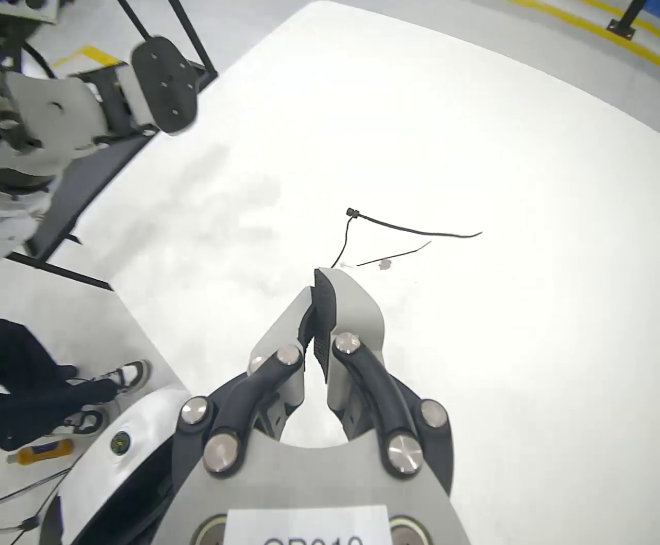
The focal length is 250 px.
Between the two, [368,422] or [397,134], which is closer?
[368,422]

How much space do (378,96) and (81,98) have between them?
0.337m

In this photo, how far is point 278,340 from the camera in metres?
0.095

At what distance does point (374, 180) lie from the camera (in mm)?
300

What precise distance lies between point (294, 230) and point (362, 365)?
0.236 metres

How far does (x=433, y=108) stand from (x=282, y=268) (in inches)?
11.61

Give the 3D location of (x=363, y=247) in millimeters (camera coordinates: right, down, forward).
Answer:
(48, -24, 275)

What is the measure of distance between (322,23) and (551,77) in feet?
1.276

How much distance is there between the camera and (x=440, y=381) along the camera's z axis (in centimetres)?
22.4

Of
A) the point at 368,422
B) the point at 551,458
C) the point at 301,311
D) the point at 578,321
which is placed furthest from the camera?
the point at 578,321

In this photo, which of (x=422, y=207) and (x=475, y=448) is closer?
(x=475, y=448)

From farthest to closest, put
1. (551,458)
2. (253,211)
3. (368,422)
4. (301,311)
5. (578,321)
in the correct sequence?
(253,211) > (578,321) > (551,458) > (301,311) > (368,422)

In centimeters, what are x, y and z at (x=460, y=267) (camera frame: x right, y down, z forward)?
(14.4, -0.3, 25.1)

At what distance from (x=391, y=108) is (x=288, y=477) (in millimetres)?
400

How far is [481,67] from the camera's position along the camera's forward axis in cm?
33.3

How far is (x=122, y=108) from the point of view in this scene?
16.7 cm

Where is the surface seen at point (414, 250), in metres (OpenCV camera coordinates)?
(0.101, -0.022, 0.264)

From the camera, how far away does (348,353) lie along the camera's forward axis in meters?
0.080

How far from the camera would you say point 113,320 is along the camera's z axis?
0.986 m

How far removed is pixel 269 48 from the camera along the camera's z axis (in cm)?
42.3

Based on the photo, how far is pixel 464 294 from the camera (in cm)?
24.2

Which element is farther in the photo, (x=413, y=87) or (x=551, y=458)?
(x=413, y=87)

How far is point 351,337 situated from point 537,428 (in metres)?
0.238
